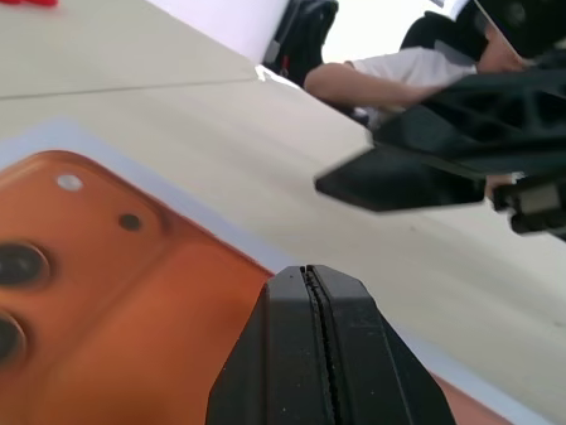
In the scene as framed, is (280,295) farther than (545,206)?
No

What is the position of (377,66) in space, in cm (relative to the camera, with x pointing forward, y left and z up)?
(108.6, -20.0, 31.2)

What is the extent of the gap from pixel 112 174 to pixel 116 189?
13 millimetres

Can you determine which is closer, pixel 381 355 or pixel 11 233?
pixel 381 355

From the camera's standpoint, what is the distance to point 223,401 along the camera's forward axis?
62 mm

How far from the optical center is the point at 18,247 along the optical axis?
163mm

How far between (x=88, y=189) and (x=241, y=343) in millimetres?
162

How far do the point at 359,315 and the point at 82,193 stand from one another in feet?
0.541

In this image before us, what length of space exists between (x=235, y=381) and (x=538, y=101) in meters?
0.133

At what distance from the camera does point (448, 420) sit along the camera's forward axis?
6.2 centimetres

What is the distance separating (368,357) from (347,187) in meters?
0.108

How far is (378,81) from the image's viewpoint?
1.032 metres

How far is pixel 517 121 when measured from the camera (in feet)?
0.499

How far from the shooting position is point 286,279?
84 millimetres

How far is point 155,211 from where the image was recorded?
21.5cm

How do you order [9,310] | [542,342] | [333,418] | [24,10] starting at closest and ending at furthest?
[333,418]
[9,310]
[542,342]
[24,10]

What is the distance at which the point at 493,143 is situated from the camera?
0.489 feet

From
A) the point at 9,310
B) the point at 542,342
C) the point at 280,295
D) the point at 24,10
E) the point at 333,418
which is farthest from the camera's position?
the point at 24,10

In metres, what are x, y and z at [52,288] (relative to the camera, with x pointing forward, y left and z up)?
(0.154, 0.074, -0.024)

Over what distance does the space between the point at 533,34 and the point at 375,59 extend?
93.2cm

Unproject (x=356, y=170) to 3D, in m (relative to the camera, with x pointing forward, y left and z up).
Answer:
(0.170, -0.024, 0.014)

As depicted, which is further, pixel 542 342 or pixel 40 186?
pixel 542 342

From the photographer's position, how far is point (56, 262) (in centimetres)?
16.4
